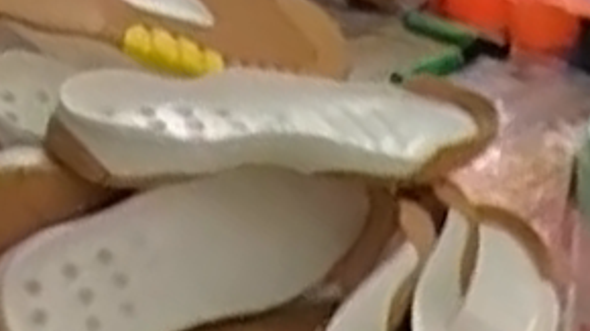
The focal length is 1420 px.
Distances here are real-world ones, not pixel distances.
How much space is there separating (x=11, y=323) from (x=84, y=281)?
0.047 m

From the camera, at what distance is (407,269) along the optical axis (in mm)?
753

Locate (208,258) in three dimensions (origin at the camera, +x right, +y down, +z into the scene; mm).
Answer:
(-49, 53, 808)

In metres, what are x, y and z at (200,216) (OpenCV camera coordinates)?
(-0.053, 0.029, 0.805)

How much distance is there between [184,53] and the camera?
86.0 centimetres

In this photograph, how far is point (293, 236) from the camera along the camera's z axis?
83.7 cm

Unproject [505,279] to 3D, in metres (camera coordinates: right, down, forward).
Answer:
(0.130, 0.071, 0.876)

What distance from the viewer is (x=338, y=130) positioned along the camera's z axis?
0.838 meters

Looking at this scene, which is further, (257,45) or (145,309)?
(257,45)

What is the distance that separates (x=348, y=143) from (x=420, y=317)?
14.1 cm

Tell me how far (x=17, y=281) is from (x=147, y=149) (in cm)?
10.0

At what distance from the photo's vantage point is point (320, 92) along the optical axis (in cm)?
85.9

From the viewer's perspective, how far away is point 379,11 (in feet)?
4.976

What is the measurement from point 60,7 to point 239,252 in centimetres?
19.4

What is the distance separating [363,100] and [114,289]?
0.194 m

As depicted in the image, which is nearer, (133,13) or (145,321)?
(145,321)

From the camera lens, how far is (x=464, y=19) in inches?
56.63

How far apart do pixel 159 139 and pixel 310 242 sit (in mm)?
120

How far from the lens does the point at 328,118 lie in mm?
843

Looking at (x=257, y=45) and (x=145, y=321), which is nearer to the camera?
(x=145, y=321)

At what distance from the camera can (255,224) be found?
825 mm
